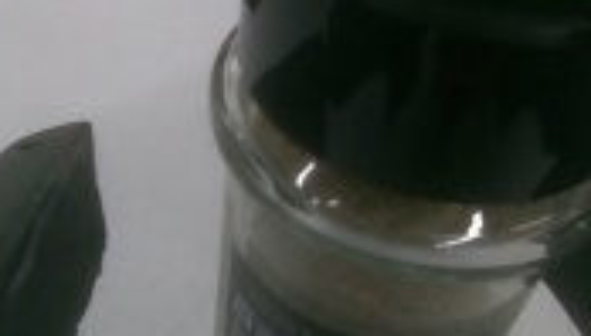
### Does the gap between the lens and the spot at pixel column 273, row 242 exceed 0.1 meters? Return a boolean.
False

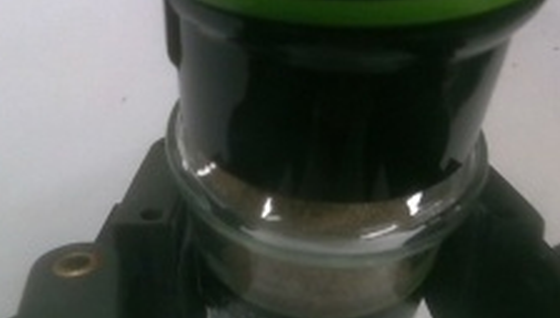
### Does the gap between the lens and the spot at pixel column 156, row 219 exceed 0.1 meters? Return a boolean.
False

